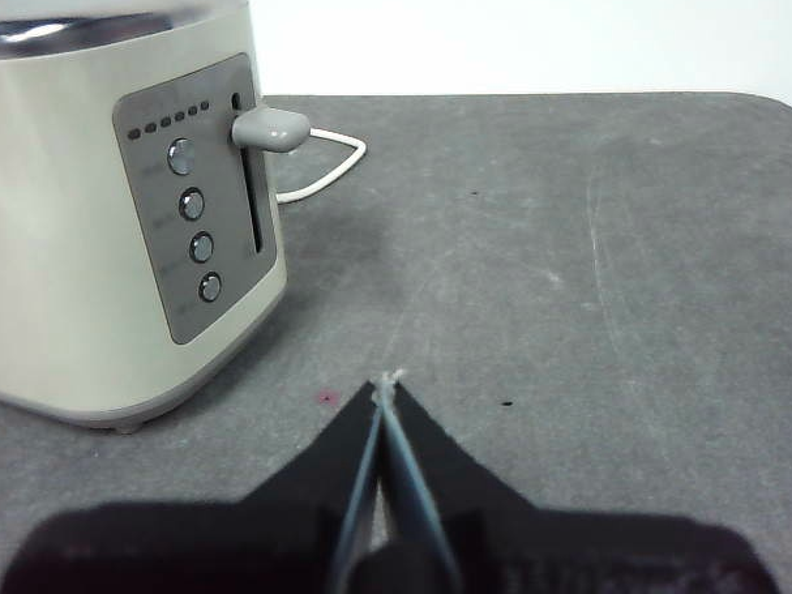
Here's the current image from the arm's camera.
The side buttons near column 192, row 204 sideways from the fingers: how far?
left 83 mm
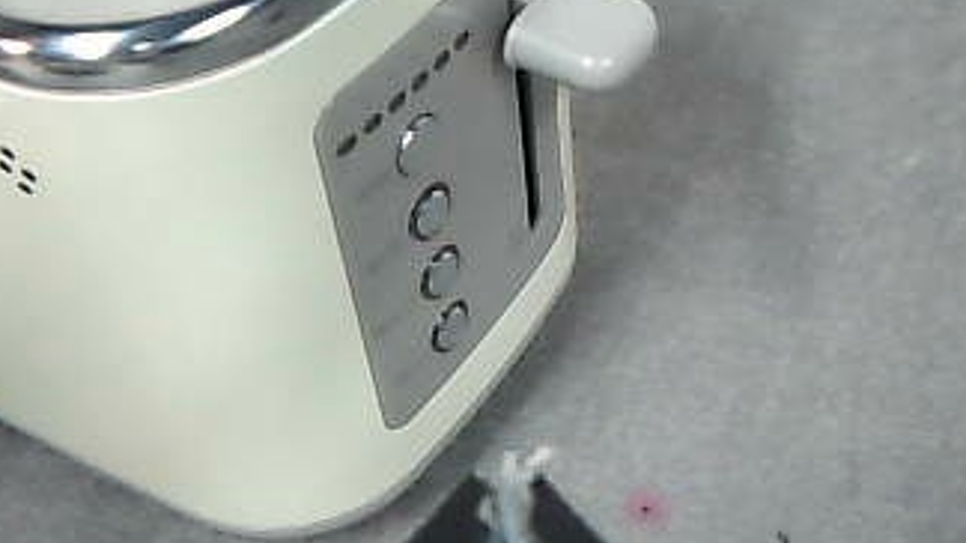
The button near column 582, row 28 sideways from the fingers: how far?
right 13 mm
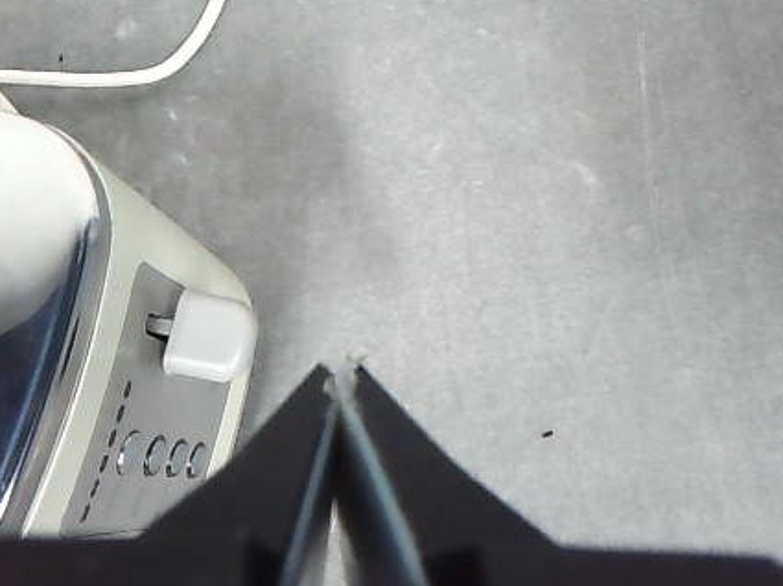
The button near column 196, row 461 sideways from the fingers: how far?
left 62 mm
